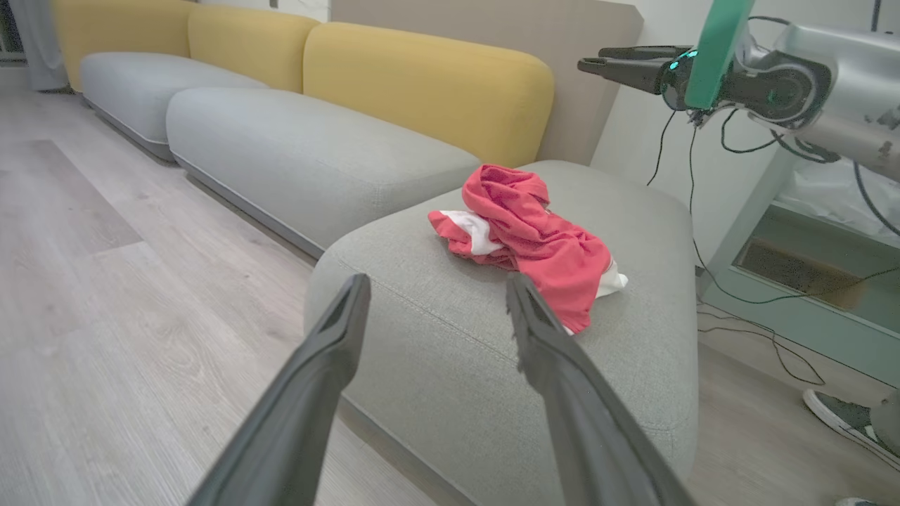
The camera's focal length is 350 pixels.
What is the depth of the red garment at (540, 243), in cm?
42.5
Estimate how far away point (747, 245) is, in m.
1.16
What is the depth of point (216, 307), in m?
0.82
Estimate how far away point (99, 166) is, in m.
1.33
